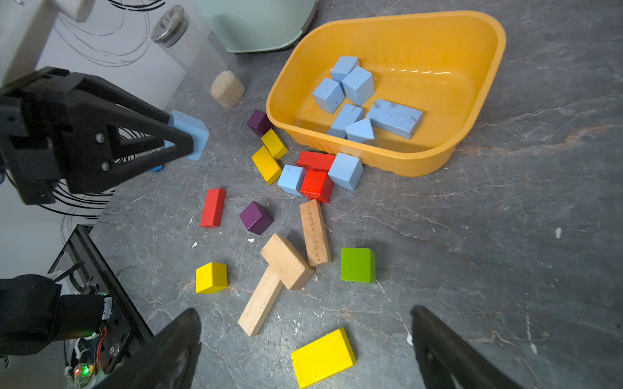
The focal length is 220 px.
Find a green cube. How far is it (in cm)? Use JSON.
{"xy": [358, 261], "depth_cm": 21.5}
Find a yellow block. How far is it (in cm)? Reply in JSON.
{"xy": [327, 355], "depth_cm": 21.2}
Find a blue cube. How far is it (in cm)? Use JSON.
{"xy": [347, 168], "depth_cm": 25.7}
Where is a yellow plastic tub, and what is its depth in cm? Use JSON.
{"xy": [431, 57], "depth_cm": 26.7}
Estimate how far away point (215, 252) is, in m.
0.34
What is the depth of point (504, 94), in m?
0.24
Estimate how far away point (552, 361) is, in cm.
16.1
